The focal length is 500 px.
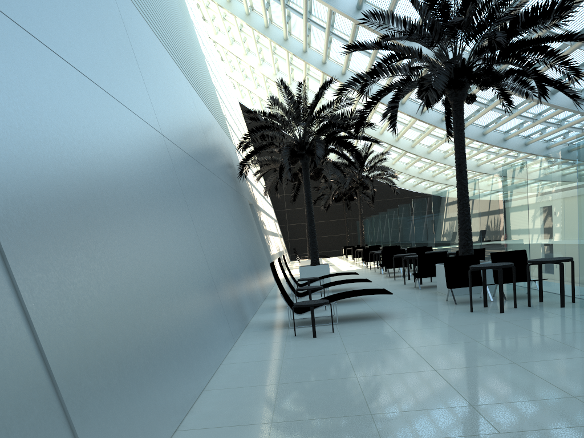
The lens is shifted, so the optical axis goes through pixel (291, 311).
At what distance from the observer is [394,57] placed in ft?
36.7

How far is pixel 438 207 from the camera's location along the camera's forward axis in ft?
52.3

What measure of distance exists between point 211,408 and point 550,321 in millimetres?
5087

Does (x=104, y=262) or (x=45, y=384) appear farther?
(x=104, y=262)

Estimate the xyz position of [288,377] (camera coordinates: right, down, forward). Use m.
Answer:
(-0.04, 0.73, 5.44)

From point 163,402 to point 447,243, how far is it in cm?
1382

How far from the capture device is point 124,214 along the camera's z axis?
15.0 feet

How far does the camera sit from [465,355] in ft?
18.6

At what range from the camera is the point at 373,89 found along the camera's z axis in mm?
21628

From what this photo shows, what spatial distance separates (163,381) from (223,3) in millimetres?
22022

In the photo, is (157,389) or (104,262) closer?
(104,262)

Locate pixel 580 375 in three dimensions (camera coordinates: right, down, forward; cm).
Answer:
(263, 59, 454)

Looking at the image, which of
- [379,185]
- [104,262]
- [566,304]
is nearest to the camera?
[104,262]

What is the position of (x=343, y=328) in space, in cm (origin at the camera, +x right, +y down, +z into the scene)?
(84, 28, 806)

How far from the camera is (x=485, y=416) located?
3796 mm

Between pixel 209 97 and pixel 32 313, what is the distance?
15590 millimetres

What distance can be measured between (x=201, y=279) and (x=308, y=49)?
18.4 meters

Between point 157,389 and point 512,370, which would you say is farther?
point 512,370

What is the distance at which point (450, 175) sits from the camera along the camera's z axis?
3279 cm

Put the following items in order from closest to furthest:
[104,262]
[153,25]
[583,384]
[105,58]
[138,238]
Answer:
1. [104,262]
2. [583,384]
3. [138,238]
4. [105,58]
5. [153,25]

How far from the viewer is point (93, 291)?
3450 millimetres

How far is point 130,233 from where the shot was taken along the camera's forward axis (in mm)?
4583

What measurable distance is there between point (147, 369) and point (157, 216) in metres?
2.31
